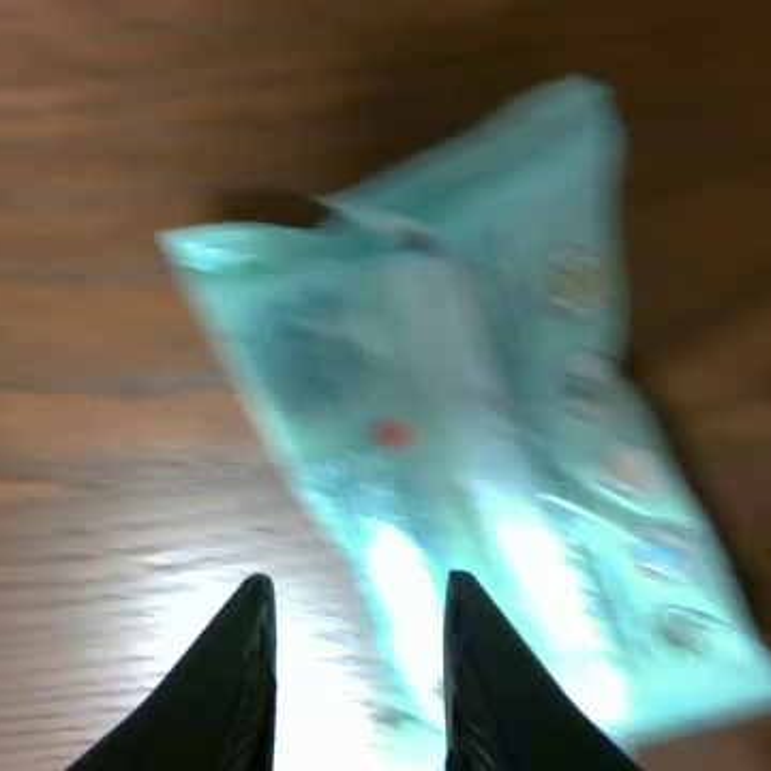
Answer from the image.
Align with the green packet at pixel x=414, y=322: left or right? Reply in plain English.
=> For the green packet at pixel x=414, y=322, it's right.
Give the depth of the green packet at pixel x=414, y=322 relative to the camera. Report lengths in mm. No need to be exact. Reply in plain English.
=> Its depth is about 142mm.
